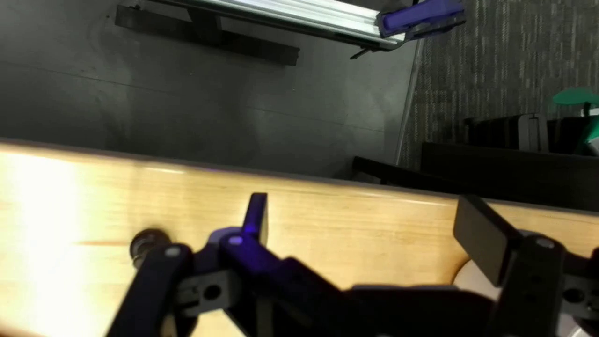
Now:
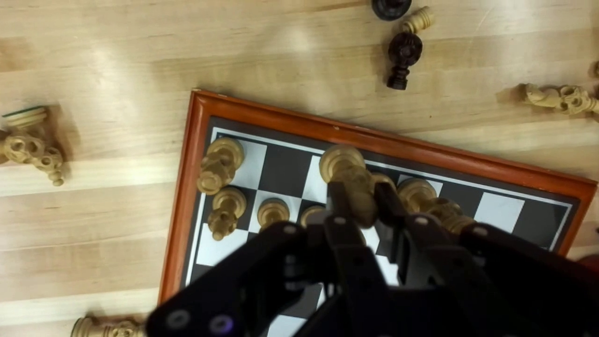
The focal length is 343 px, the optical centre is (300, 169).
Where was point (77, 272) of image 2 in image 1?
out of view
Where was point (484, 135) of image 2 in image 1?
out of view
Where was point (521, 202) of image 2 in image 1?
out of view
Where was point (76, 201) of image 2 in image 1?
out of view
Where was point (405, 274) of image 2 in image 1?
on the gripper
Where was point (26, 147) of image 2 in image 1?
out of view
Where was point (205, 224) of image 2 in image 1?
out of view
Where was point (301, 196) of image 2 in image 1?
out of view
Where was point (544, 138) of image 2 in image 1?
out of view
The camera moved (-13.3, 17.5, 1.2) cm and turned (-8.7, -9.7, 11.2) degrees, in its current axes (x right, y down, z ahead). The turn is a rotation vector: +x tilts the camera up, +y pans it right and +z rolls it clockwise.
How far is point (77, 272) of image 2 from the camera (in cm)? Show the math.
In image 1: out of view, so can't triangulate
Depth ≈ 33.0 cm
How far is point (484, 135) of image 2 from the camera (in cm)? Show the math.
In image 1: out of view, so can't triangulate
Depth ≈ 31.6 cm
